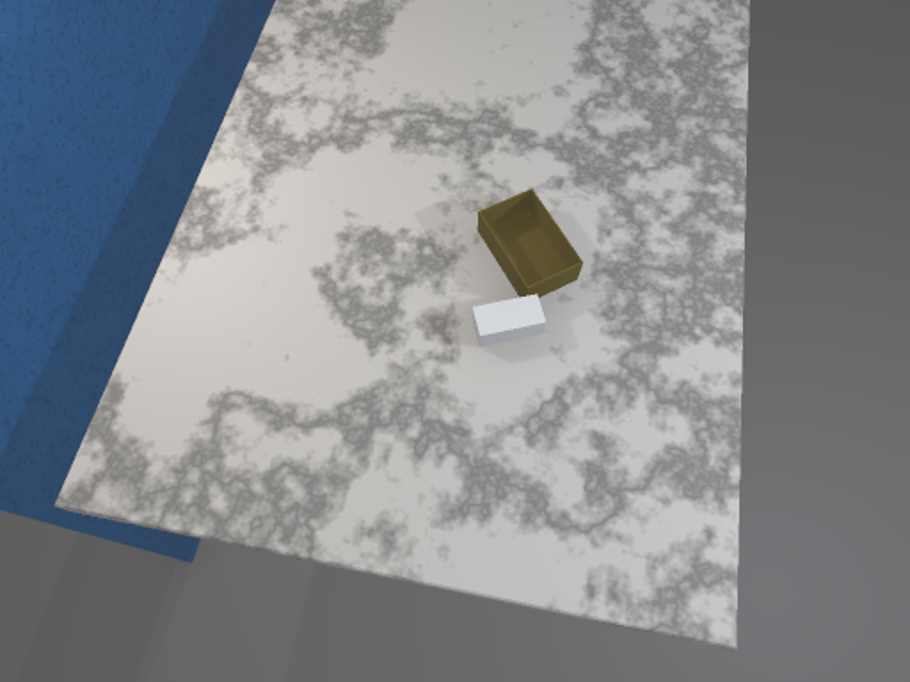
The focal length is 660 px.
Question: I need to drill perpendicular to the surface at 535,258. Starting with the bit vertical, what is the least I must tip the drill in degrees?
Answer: 0 deg.

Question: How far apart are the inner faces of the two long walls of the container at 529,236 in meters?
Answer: 0.07 m.

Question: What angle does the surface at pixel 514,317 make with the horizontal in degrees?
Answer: 1 deg.

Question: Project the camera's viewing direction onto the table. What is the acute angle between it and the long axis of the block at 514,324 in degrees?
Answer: 77 deg.

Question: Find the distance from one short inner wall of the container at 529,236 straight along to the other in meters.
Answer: 0.11 m.

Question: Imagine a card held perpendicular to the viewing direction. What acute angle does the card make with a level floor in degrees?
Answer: 24 deg.

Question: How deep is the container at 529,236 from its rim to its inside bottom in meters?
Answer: 0.04 m.

